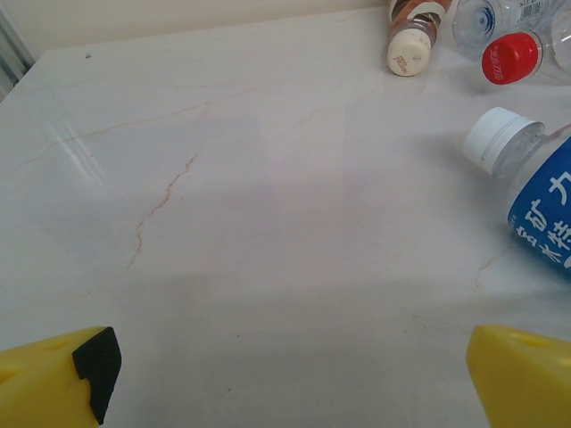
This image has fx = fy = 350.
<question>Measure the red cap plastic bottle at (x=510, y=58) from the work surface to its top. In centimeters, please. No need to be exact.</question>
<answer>4 cm</answer>
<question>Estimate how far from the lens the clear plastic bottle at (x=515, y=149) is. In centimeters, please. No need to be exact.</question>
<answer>17 cm</answer>
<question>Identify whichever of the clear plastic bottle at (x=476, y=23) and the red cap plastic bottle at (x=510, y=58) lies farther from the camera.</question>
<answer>The clear plastic bottle</answer>
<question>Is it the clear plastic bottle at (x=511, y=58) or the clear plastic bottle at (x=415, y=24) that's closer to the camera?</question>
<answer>The clear plastic bottle at (x=511, y=58)</answer>
